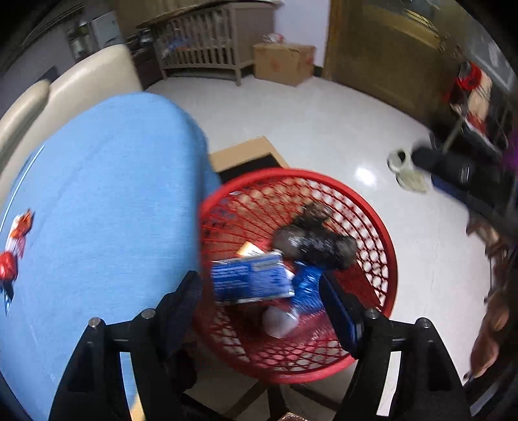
Where in the image do you see a crumpled black bag, and how far from the camera (in m)?
[314, 243], 0.258 meters
Find the depth of the cardboard carton near [283, 63].
about 1.343 meters
Say the depth of the blue wrapper near [308, 288].
about 0.248 meters
Find a flat cardboard box. Give the pixel, then the depth in m.
[246, 154], 0.442 meters
